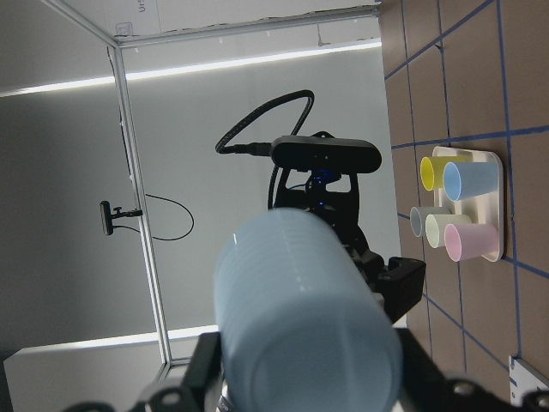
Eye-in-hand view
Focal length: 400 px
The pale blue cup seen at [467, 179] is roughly 6.5 centimetres across.
